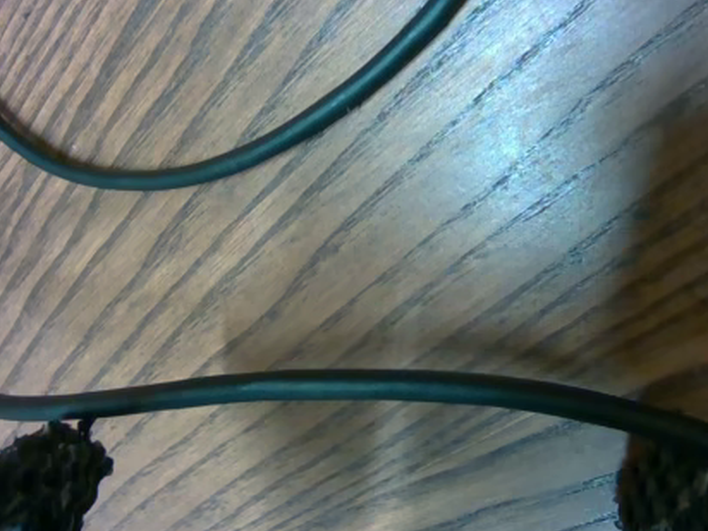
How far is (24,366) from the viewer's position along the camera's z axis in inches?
6.35

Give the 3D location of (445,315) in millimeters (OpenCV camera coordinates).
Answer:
(17, 9, 102)

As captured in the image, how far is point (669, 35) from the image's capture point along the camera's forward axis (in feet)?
0.25

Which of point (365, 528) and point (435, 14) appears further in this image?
point (365, 528)

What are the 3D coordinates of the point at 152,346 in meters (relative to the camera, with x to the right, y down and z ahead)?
(-0.049, 0.020, 0.137)

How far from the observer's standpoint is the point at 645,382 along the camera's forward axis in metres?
0.09

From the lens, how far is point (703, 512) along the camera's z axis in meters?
0.08

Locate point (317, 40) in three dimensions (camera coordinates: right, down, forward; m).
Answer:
(-0.007, -0.041, 0.100)

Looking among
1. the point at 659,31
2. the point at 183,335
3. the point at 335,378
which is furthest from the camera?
the point at 183,335

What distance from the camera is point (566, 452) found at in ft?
0.33

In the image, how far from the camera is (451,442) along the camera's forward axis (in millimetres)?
108

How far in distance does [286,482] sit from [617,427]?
75mm

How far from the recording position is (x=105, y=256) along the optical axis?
136 millimetres

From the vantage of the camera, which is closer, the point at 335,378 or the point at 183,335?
the point at 335,378

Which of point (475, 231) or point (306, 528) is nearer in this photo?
point (475, 231)

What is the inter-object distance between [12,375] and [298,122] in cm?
12.3

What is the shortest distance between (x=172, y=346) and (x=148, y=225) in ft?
0.10

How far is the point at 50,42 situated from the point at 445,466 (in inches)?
5.02

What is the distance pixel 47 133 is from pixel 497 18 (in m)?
0.11

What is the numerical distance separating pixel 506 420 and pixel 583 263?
0.107 feet

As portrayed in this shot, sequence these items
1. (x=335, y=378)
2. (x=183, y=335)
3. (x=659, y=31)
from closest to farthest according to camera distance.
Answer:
(x=659, y=31) → (x=335, y=378) → (x=183, y=335)

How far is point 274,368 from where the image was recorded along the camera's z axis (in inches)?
4.82

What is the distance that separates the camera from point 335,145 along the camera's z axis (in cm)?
10.3
